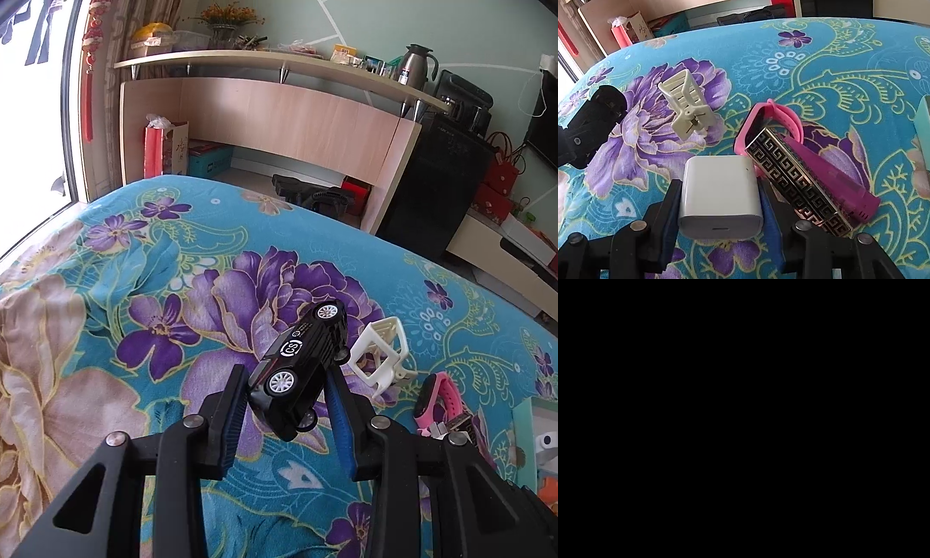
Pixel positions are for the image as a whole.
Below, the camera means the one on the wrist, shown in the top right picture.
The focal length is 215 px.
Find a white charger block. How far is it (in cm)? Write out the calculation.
Position in the image: (721, 195)
Edges: (681, 198), (759, 198)
Span in the image = 759 − 681 = 78 px
Real span ≈ 3.8 cm
Depth = focal length × real span ÷ span in the image = 215 × 3.8 ÷ 78 = 10.5 cm
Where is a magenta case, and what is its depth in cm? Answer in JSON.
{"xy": [838, 180], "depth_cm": 11.3}
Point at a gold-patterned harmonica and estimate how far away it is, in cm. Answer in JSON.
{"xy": [793, 175], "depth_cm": 10.3}
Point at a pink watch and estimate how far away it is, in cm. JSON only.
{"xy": [767, 117], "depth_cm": 17.4}
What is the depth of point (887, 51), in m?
0.178
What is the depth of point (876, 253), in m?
0.053
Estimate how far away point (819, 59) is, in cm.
20.3
